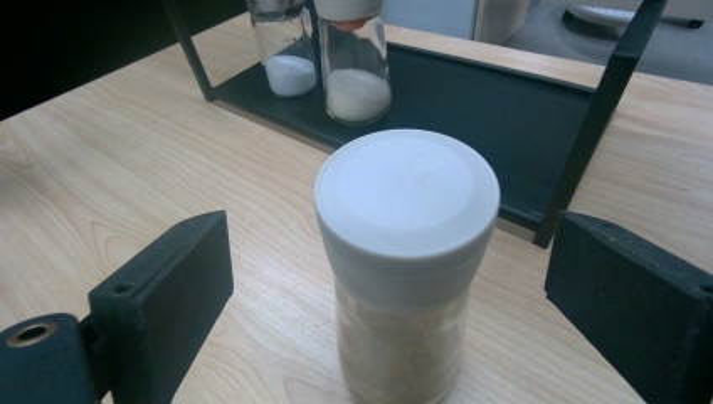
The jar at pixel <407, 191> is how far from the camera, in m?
Close to 0.140 meters.
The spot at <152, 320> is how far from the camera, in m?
Close to 0.063 meters.
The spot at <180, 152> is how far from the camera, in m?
Close to 0.410 meters.
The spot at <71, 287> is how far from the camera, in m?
Close to 0.292 meters.
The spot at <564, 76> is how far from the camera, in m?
Close to 0.466 meters.
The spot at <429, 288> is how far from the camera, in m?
Close to 0.132 meters.
